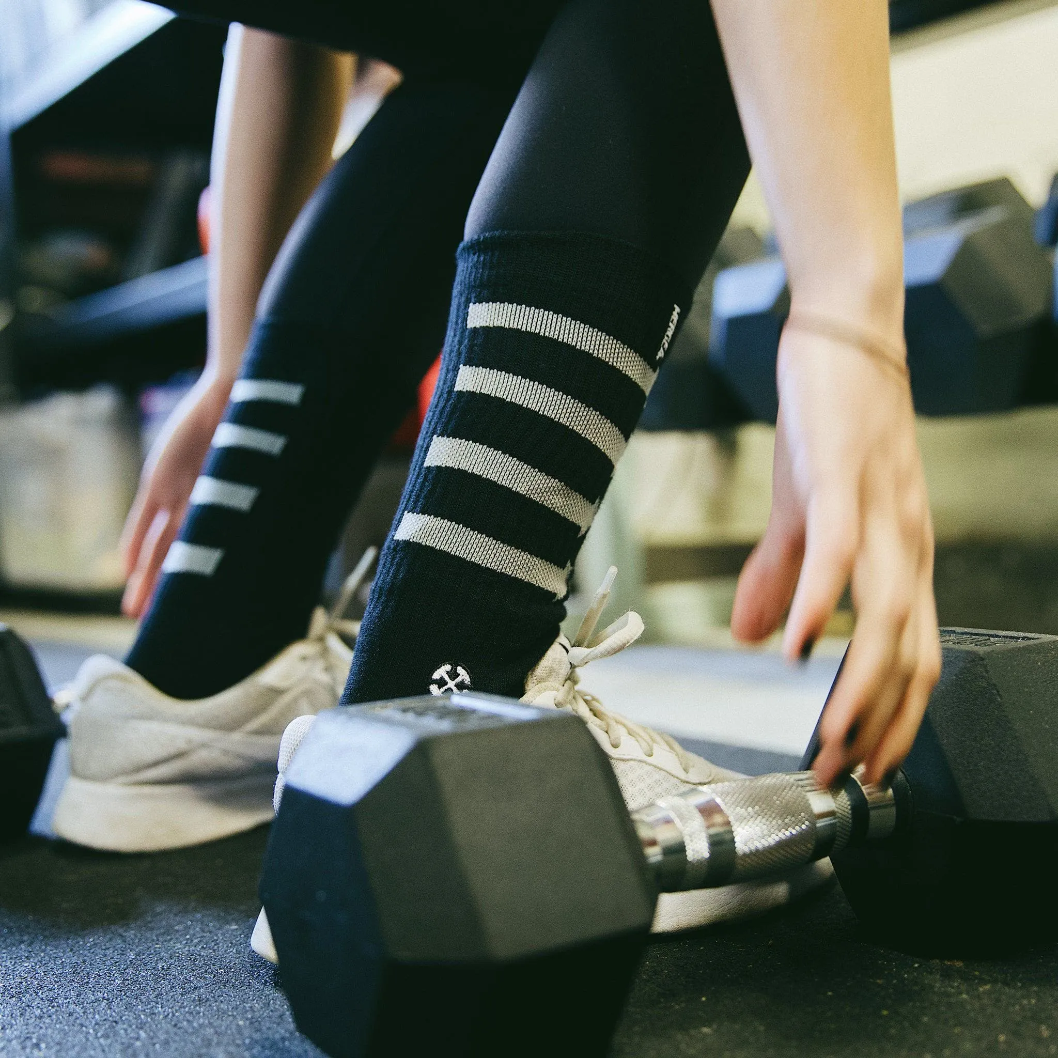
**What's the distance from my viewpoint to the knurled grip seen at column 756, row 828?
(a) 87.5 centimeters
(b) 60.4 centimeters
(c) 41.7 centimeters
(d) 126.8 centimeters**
(b) 60.4 centimeters

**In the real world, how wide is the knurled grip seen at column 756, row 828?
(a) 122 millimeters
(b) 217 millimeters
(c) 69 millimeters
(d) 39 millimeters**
(d) 39 millimeters

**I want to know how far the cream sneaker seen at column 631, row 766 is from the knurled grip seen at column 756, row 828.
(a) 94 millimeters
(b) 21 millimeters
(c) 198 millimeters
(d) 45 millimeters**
(a) 94 millimeters

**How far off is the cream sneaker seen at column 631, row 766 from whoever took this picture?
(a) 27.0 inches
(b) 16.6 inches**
(a) 27.0 inches

